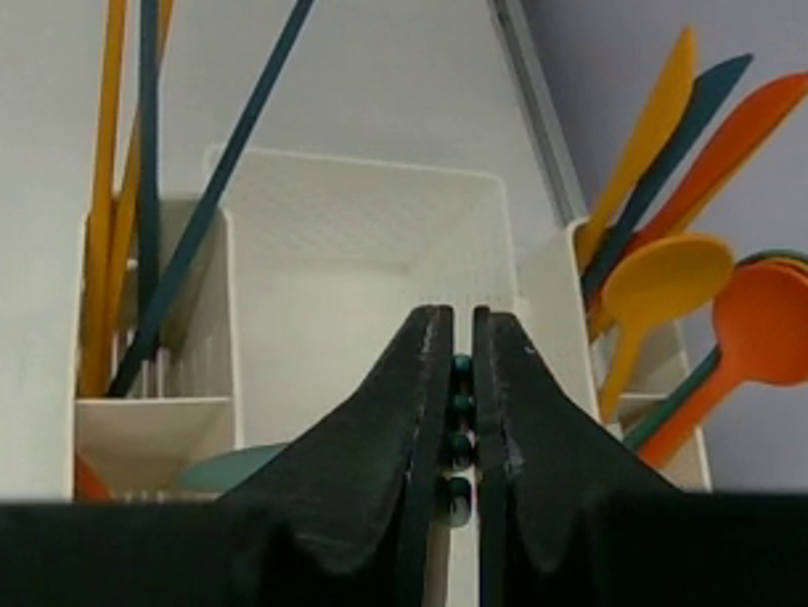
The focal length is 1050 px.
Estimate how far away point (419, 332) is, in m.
0.13
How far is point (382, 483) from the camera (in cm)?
8.3
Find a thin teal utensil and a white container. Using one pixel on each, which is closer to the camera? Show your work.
Thin teal utensil: at (713, 83), depth ≈ 35.1 cm
White container: at (348, 242), depth ≈ 44.7 cm
Depths: 35.1 < 44.7
Closer to the camera: thin teal utensil
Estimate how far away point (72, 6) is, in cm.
47.4
